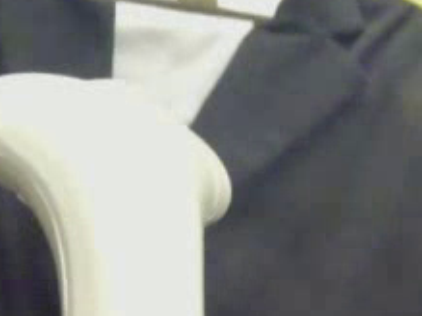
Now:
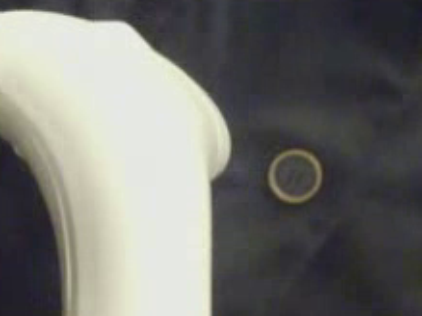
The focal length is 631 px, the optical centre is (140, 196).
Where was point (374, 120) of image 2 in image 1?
out of view
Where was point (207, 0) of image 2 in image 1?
out of view
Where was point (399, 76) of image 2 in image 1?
out of view
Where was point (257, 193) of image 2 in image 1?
out of view
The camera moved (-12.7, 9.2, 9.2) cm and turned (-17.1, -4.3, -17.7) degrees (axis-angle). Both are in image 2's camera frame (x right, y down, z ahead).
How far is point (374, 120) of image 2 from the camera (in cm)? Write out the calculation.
Same point in image 1: out of view, so can't triangulate
Depth: about 23.4 cm
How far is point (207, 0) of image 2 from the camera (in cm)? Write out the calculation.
Same point in image 1: out of view, so can't triangulate
Depth: about 23.9 cm
